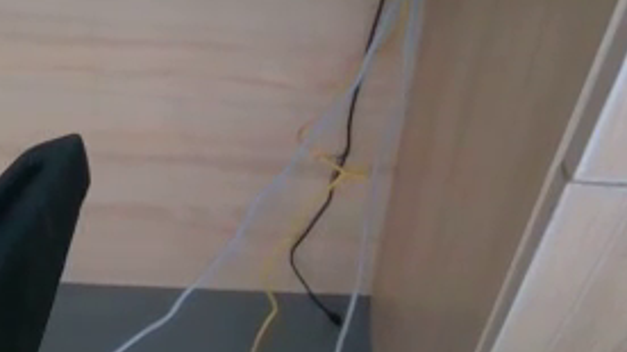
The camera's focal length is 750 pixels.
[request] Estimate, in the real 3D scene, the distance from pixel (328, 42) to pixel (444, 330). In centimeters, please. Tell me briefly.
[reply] 41.0 centimeters
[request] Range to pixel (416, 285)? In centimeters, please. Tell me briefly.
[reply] About 86.9 centimeters.
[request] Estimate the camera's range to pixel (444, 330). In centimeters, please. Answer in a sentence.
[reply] The camera is 72.3 centimeters from pixel (444, 330).
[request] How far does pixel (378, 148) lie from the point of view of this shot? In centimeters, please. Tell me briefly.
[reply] 107.2 centimeters from the camera.
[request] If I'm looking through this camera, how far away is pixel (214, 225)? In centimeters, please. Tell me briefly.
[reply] Roughly 121.8 centimeters from the viewpoint.
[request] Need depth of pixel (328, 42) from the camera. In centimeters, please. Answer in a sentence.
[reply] That's 95.3 centimeters.
